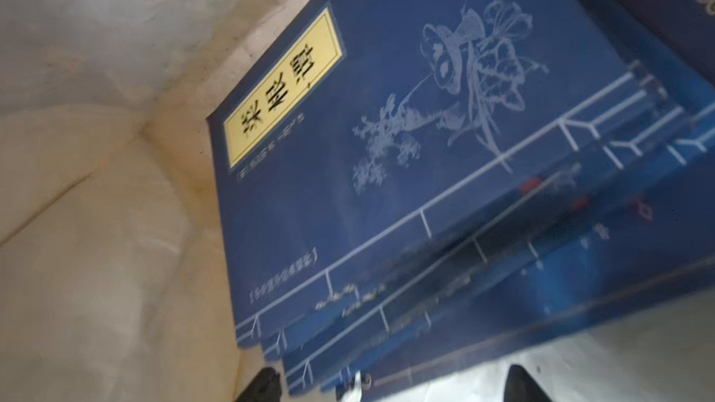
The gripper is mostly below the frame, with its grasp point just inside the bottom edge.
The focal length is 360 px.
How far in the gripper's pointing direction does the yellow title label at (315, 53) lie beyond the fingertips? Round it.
12 centimeters.

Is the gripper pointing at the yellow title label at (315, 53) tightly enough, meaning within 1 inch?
No.

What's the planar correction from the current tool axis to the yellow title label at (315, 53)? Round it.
Left by 4 centimeters, then up by 6 centimeters.

